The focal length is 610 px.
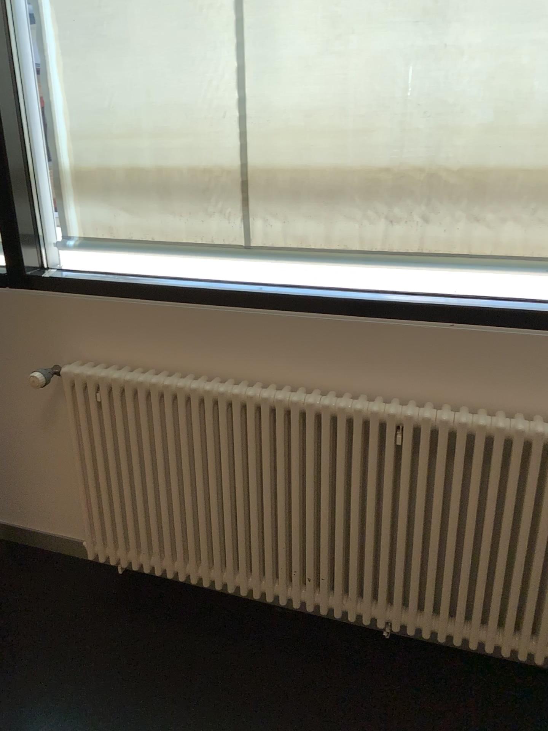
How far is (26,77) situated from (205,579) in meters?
1.74

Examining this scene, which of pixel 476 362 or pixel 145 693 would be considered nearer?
pixel 476 362

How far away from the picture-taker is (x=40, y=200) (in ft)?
6.56

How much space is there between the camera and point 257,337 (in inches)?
71.9

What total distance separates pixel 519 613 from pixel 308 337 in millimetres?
1000

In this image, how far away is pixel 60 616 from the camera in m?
2.07

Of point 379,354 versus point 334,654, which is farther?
point 334,654

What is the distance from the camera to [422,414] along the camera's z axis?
1.64 m

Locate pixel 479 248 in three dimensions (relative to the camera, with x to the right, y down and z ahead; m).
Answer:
(0.58, -0.31, 1.72)

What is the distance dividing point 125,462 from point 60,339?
484mm

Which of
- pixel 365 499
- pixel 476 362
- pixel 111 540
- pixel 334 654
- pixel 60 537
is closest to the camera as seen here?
pixel 476 362

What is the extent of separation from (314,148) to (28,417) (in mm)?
1432

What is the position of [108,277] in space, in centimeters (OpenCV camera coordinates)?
(-54, -26, 200)

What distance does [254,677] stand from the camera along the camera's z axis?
1.85 meters

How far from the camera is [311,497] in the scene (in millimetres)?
1837

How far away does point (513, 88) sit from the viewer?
1548 mm

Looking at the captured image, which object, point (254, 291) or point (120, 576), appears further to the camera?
point (120, 576)

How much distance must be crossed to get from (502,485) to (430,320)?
0.48 meters

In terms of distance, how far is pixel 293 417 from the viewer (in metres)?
1.77

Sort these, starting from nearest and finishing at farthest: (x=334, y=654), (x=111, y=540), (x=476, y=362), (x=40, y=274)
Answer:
(x=476, y=362) → (x=334, y=654) → (x=40, y=274) → (x=111, y=540)

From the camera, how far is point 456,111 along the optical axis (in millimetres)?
1622

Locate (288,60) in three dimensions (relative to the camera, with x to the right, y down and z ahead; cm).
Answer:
(4, -86, 176)

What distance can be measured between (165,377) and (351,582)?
2.82 feet
